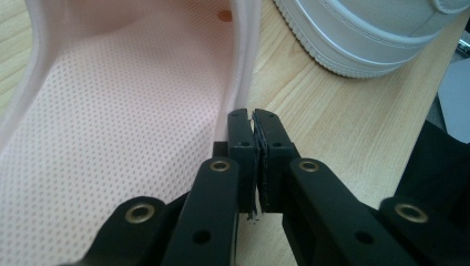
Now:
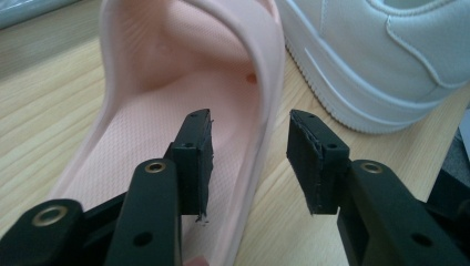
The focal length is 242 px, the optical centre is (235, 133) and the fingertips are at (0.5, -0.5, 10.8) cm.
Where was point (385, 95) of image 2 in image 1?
[375, 29]
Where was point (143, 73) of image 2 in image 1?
[87, 11]
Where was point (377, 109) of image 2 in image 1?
[366, 47]
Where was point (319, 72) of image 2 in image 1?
[302, 10]
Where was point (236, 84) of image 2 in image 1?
[207, 24]
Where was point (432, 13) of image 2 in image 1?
out of view
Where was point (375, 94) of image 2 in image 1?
[364, 28]
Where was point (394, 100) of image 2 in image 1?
[385, 34]
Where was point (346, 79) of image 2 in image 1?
[332, 13]
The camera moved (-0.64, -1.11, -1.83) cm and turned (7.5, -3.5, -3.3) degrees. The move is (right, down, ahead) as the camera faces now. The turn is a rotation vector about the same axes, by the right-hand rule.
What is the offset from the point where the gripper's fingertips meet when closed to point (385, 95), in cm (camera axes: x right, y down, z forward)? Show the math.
Match in image 1: (375, 29)
Lens distortion: small
Without the rotation = (375, 29) rotated by (-7.5, 3.5, 3.3) degrees = (394, 70)
Shift in y = 70 − 95 = -25 px
Pixels from centre = 70 − 133 = -63 px
Depth = (focal length × move down − pixels from centre × move ahead) ÷ shift = (242 × (-1.11) − (-63) × (-1.83)) ÷ (-25) = (-268.62 − 115.29) ÷ (-25) = -383.91 ÷ (-25) = 15.4 cm
Right of the camera ≈ 9.7 cm
Down from the camera ≈ -2.4 cm
From the fingertips = (right, down, depth) − fingertips = (9.7, -2.4, 15.4) − (0.5, -0.5, 10.8) = (9.2, -1.9, 4.6) cm
Between the fingers? no
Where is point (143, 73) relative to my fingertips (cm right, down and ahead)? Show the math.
Match in image 1: (87, 11)
Lens distortion: small
Without the rotation = (87, 11) rotated by (-7.5, 3.5, 3.3) degrees = (120, 45)
Shift in y = 45 − 73 = -28 px
Pixels from centre = 45 − 133 = -88 px
Depth = (focal length × move down − pixels from centre × move ahead) ÷ shift = (242 × (-1.11) − (-88) × (-1.83)) ÷ (-28) = (-268.62 − 161.04) ÷ (-28) = -429.66 ÷ (-28) = 15.3 cm
Right of the camera = (x − centre x) × depth ÷ focal length = (143 − 235) × 15.3 ÷ 242 = -5.8 cm
Down from the camera = (y − centre y) × depth ÷ focal length = (73 − 133) × 15.3 ÷ 242 = -3.8 cm
From the fingertips = (right, down, depth) − fingertips = (-5.8, -3.8, 15.3) − (0.5, -0.5, 10.8) = (-6.3, -3.3, 4.5) cm
Between the fingers? no
